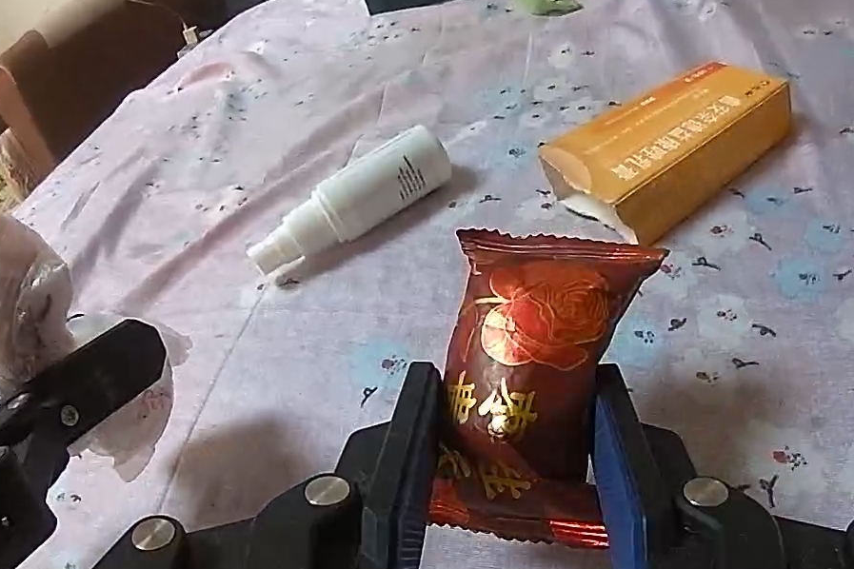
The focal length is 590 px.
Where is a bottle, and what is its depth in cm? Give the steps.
Position in the image: (373, 186)
Opposite edges: (254, 261), (441, 145)
Size in pixels = √((441 − 254)² + (261 − 145)²) = 220 px
True size ≈ 9.8 cm
Depth = focal length × true size ÷ size in pixels = 590 × 9.8 ÷ 220 = 26.3 cm
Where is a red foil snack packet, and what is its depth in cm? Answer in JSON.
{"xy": [543, 307], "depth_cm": 11.6}
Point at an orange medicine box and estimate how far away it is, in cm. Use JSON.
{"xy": [643, 166], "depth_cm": 20.7}
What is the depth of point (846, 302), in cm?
16.4
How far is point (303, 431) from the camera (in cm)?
18.1
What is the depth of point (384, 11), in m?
0.52
